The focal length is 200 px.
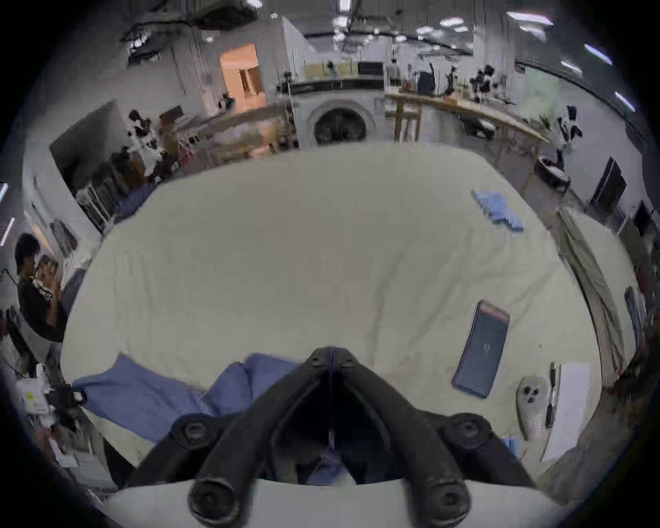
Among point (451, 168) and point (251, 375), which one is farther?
point (451, 168)

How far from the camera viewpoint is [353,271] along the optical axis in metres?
0.374

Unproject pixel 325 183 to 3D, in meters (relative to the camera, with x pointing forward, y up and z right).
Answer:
(0.567, 0.249, -0.013)

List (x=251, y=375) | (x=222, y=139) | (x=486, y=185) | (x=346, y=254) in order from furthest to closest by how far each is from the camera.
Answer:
(x=222, y=139) > (x=486, y=185) > (x=346, y=254) > (x=251, y=375)

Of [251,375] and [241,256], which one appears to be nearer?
[251,375]

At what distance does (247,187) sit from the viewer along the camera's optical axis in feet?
2.026

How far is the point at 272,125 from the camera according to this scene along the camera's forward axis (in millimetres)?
1566

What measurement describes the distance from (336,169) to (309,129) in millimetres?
781

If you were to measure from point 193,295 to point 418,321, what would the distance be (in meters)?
0.471

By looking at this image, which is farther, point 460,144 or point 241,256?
point 460,144

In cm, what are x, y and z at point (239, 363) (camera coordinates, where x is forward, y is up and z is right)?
(28.8, -17.2, -15.6)

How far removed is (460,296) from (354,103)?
1.241 metres

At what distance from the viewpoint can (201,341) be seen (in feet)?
1.031

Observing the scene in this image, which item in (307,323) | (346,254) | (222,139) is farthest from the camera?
(222,139)

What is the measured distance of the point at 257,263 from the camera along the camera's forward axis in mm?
409

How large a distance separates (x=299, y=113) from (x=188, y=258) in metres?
1.118

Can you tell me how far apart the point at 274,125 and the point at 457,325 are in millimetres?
2105

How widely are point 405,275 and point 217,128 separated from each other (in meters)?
1.599

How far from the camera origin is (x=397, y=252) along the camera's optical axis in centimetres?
38.7

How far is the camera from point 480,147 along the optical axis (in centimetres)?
236.2

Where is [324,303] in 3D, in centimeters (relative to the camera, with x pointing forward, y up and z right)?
(34.4, -6.9, -0.9)

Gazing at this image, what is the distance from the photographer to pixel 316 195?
529mm

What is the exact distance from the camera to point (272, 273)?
1.283ft
